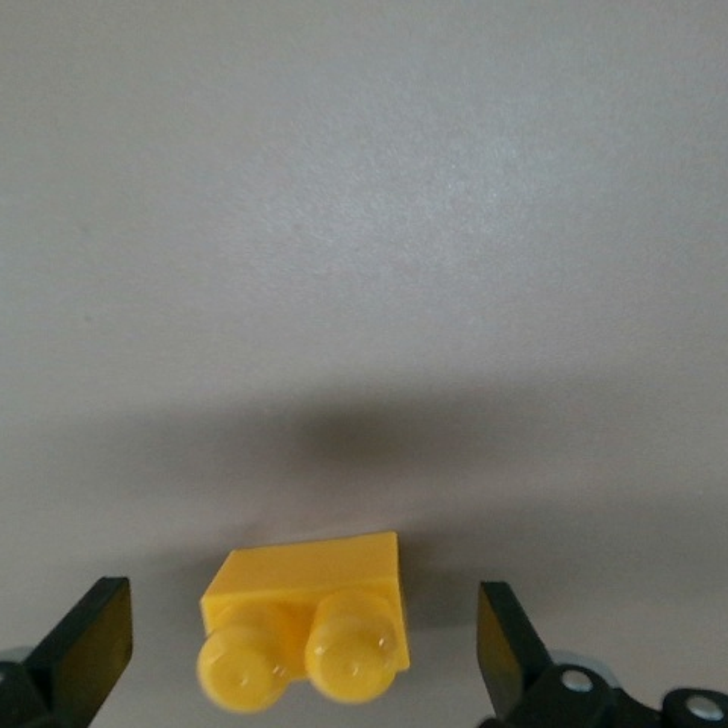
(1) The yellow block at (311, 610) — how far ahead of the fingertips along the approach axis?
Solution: Approximately 0.014 metres.
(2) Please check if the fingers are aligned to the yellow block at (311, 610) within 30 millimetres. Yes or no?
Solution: Yes.
